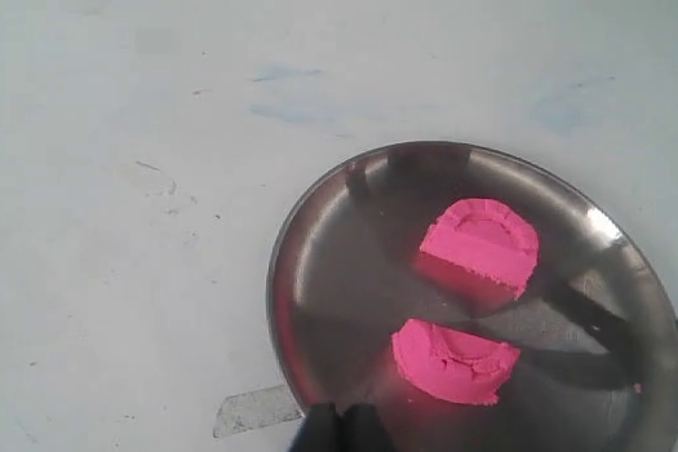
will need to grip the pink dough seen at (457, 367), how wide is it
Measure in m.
Something like 0.037 metres.
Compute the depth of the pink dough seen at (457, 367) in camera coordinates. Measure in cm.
Depth: 33.6 centimetres.
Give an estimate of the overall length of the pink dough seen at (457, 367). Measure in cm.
Looks like 6.4 centimetres.
